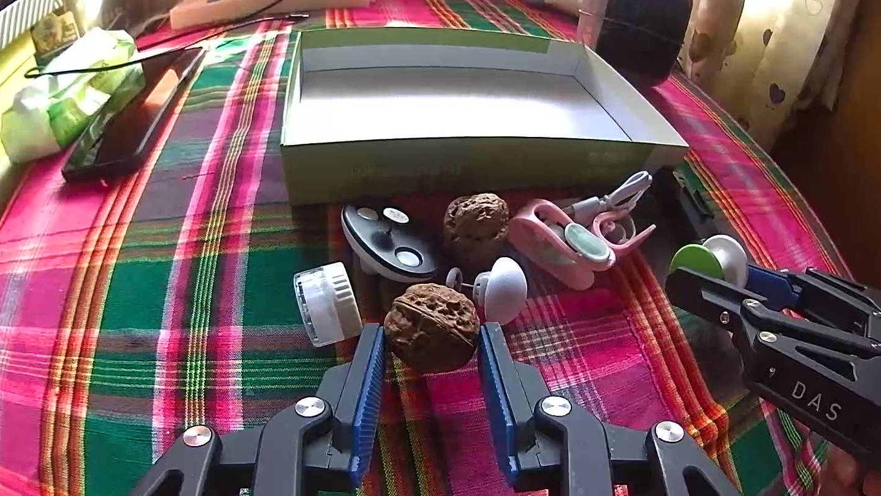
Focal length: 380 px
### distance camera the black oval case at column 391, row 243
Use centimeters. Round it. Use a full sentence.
The camera sees the black oval case at column 391, row 243 at a depth of 14 centimeters.

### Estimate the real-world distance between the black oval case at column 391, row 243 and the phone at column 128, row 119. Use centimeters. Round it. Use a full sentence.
A straight line from the black oval case at column 391, row 243 to the phone at column 128, row 119 would be 22 centimeters long.

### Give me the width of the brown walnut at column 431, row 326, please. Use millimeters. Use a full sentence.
The width of the brown walnut at column 431, row 326 is 29 millimeters.

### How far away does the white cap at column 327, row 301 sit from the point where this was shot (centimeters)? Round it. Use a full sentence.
The white cap at column 327, row 301 lies at roughly 12 centimeters from the camera.

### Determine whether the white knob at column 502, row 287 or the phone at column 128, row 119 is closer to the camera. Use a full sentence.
Out of the white knob at column 502, row 287 and the phone at column 128, row 119, closest to the camera is the white knob.

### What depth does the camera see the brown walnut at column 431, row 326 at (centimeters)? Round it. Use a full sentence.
Seen from the camera, the brown walnut at column 431, row 326 lies at a depth of 11 centimeters.

